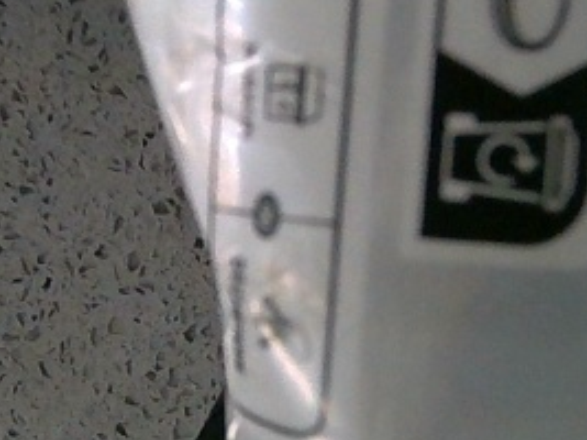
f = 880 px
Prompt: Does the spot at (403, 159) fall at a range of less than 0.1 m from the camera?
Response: yes

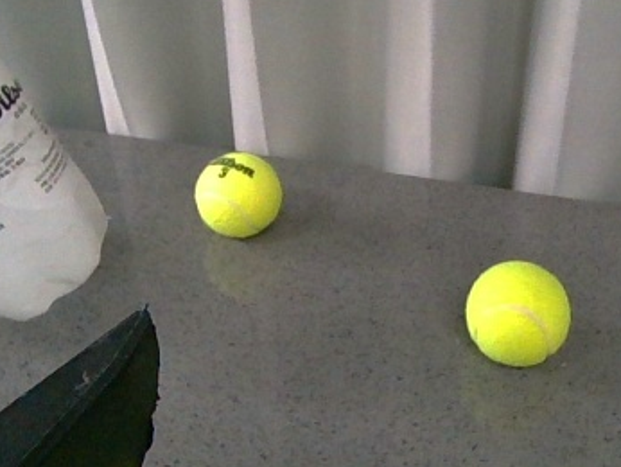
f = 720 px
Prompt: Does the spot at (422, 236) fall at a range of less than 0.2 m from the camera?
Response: no

